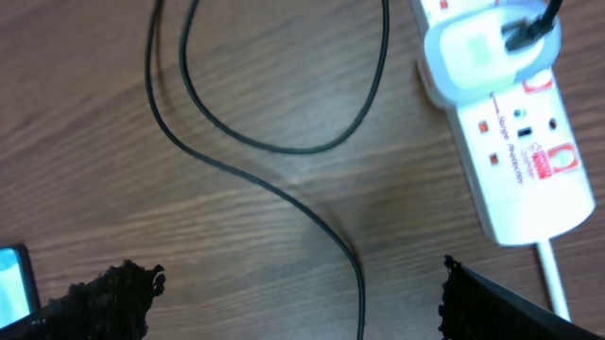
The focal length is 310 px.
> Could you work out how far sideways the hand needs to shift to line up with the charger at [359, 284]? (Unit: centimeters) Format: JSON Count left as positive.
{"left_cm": -4.7}
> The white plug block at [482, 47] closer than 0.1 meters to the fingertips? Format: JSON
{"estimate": false}
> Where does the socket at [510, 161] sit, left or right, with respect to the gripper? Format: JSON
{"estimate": "right"}
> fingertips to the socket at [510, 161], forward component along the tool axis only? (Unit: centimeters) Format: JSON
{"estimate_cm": 11.1}
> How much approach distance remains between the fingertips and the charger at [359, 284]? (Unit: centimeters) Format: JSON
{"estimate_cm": 11.1}
